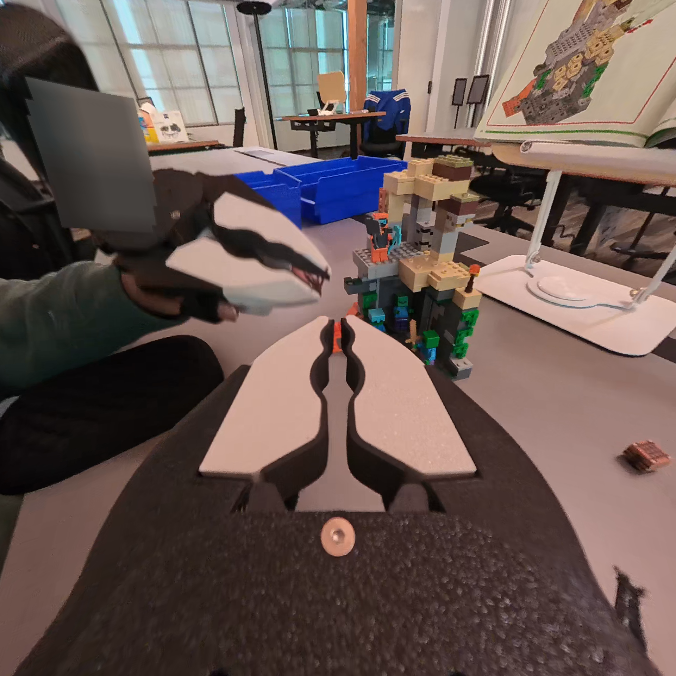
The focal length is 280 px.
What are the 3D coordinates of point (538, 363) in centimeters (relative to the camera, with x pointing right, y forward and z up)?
(20.9, 29.6, -2.7)

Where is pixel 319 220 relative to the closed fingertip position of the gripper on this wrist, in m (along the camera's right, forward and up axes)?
(-0.045, 0.531, 0.272)

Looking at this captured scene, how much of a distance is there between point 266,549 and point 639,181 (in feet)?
1.438

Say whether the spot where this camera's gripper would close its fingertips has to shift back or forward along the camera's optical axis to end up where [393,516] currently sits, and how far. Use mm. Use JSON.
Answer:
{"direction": "back", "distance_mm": 92}

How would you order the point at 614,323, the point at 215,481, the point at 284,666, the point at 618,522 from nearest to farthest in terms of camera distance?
the point at 284,666
the point at 215,481
the point at 618,522
the point at 614,323

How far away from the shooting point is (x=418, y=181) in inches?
9.69

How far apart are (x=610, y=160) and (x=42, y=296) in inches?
21.59

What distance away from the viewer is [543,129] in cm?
33.1

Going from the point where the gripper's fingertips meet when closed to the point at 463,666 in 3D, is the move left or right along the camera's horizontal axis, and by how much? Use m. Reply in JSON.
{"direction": "right", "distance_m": 0.016}

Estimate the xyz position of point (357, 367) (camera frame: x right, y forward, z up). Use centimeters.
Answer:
(0.7, 9.6, -1.0)

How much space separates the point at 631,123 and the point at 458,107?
5606 mm

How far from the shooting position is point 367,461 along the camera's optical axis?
0.229ft

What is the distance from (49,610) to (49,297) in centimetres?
22.7

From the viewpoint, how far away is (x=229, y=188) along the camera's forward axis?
0.633 ft

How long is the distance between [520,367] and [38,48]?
384mm

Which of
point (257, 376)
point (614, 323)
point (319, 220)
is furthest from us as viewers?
point (319, 220)

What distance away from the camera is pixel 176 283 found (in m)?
0.163

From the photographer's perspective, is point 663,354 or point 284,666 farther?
point 663,354

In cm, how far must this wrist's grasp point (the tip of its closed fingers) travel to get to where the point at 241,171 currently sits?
113.4

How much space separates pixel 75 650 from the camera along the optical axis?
0.127ft

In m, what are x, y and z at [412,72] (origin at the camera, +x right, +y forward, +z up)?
(1.201, 4.574, 4.290)

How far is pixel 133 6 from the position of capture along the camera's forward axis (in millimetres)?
4558

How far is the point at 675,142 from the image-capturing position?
25.2cm

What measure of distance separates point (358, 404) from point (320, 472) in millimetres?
21

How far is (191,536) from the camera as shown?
50 mm

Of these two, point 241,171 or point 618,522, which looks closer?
point 618,522
